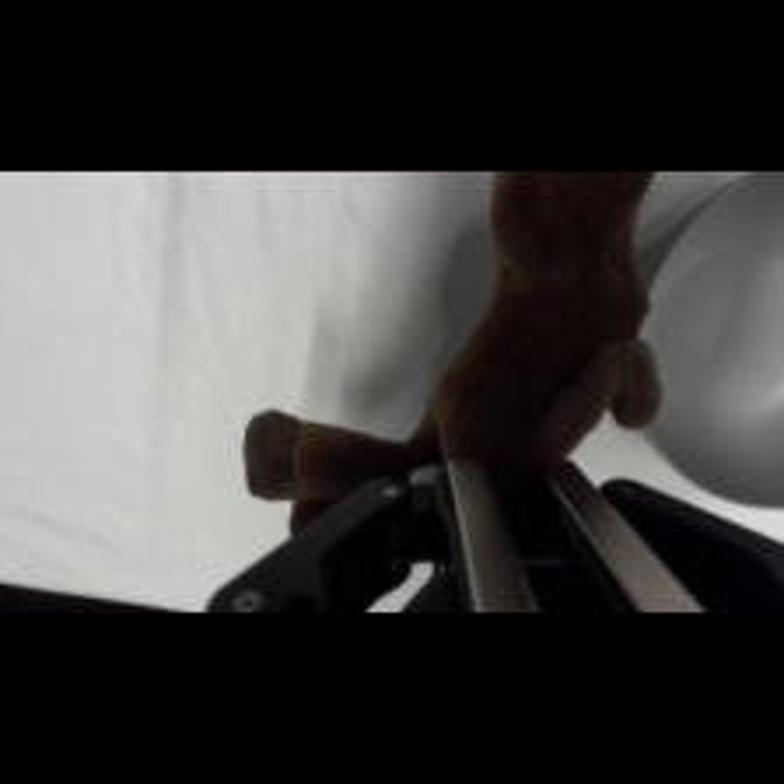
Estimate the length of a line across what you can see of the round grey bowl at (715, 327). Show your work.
Actual size: about 16.9 cm
Opposite edges: (714, 201), (714, 495)
Size in the image = 495 - 201 = 294 px
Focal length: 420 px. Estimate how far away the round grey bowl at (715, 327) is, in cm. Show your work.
Distance from the camera = focal length * actual size / size in the image = 420 * 16.9 / 294 = 24.1 cm
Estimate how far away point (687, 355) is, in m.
0.257
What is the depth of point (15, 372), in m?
0.278
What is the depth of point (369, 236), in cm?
25.1
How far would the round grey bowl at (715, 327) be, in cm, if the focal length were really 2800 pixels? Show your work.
Distance from the camera = focal length * actual size / size in the image = 2800 * 16.9 / 294 = 161.0 cm
